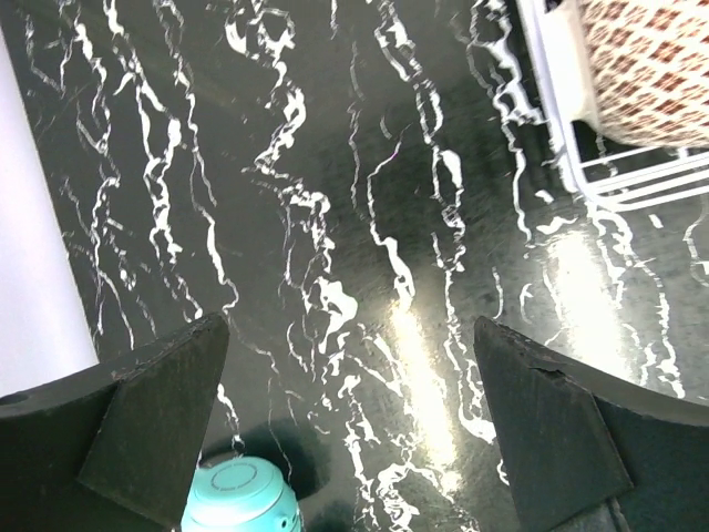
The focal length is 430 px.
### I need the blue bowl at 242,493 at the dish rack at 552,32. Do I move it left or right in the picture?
Right

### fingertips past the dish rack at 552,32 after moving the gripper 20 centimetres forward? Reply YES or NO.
YES

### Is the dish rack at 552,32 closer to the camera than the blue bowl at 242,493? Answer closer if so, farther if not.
Closer

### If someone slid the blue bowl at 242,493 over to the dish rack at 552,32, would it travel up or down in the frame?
Up

